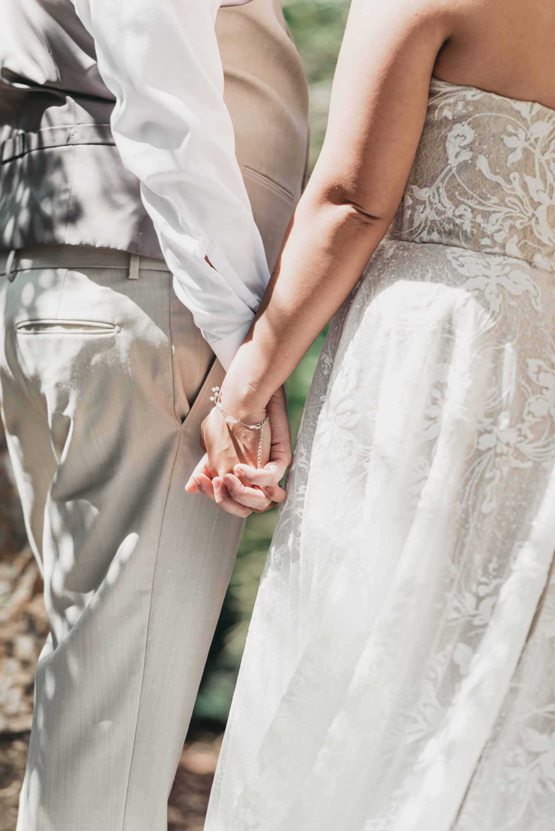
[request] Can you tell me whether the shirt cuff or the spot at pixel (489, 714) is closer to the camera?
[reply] the spot at pixel (489, 714)
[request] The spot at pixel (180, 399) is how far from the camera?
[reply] 1.21 metres
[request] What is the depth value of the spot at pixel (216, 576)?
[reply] 1.24 metres
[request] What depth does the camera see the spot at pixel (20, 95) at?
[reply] 1.22 metres
